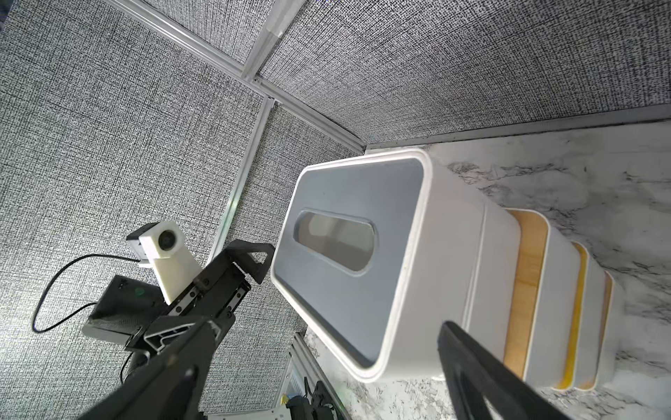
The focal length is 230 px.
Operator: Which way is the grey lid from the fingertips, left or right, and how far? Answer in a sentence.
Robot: Lining my fingers up with the grey lid takes a sideways move of 0.028 m to the right.
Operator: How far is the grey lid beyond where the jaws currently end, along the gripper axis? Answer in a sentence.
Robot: For the fingertips to be even with the grey lid, the arm must advance 0.088 m.
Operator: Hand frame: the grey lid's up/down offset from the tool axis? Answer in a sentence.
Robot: Relative to where the jaws point in the wrist view, the grey lid is 0.021 m up.
